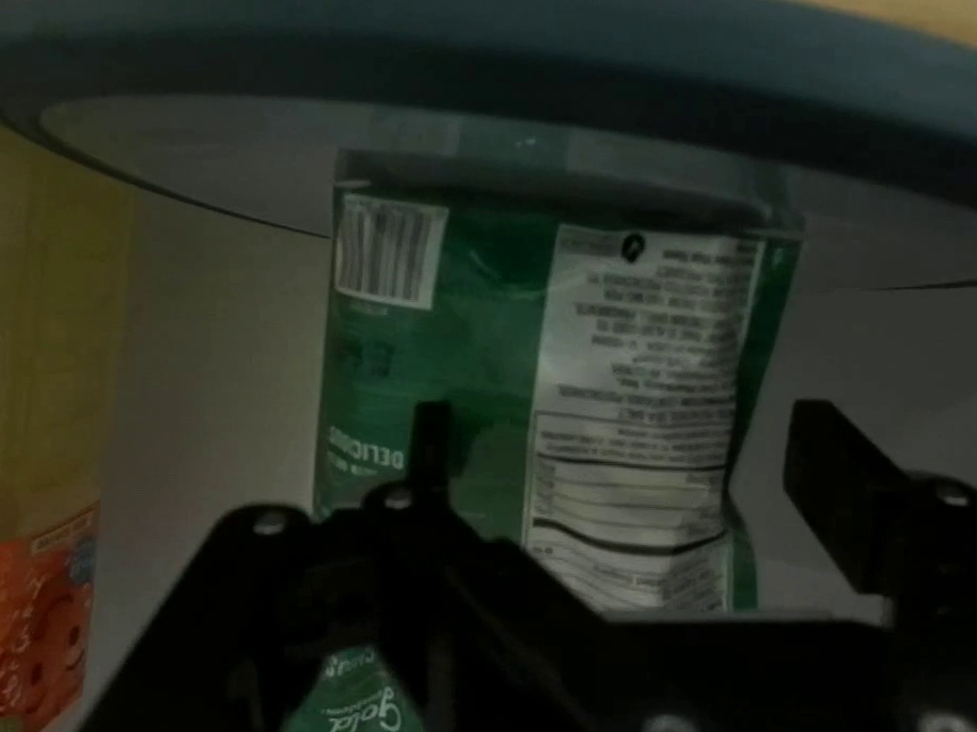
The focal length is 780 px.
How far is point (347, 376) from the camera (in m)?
0.17
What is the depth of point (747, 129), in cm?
9.6
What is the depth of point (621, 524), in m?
0.16
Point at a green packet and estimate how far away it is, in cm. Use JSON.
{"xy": [583, 324], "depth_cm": 15.4}
